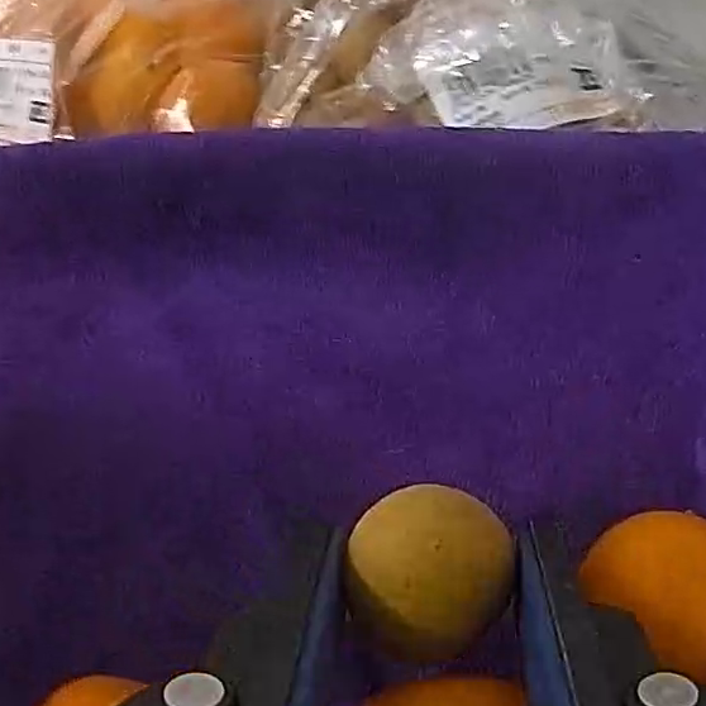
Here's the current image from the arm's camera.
Edge to edge, how wide is the round yellow-green fruit near (430, 552), in inches?
1.0 in
Tell me which of the round yellow-green fruit near (430, 552) and the purple towel is more distant from the lens.
My answer is the purple towel.
